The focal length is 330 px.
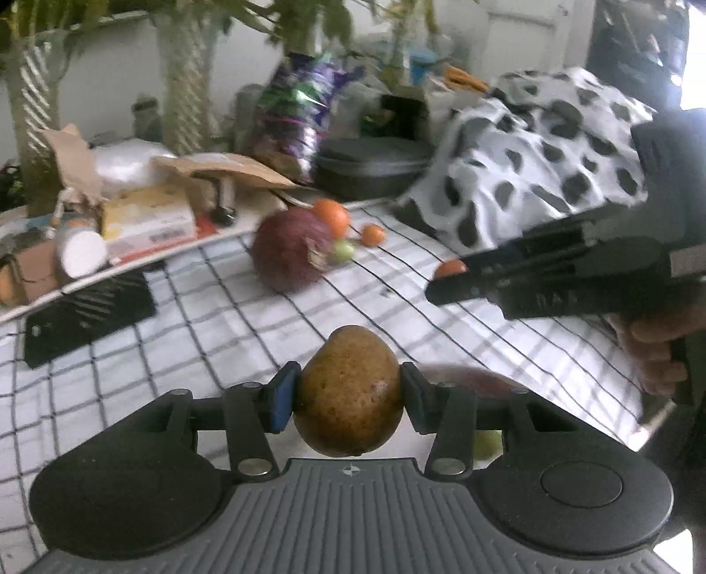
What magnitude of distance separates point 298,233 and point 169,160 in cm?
21.0

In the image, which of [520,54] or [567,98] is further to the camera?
[520,54]

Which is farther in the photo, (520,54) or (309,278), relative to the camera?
(520,54)

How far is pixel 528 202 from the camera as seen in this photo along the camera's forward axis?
1.310 feet

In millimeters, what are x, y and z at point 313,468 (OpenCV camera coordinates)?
(-8, 36, 61)

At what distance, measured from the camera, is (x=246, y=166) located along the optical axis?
0.35 metres

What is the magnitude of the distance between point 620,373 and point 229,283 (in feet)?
1.40

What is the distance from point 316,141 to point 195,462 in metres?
0.45

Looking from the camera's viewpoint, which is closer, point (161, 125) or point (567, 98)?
point (161, 125)

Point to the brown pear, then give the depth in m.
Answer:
[348,391], 0.115 m

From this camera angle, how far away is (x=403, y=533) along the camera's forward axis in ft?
0.14

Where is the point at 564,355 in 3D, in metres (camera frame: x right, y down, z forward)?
(0.218, 0.063, 0.278)

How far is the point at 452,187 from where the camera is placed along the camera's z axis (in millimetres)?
416

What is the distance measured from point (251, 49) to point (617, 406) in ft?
3.71

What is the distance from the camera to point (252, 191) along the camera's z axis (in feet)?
1.44

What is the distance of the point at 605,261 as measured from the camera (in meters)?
0.11

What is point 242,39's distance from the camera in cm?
71.0

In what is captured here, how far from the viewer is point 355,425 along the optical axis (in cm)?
11.0
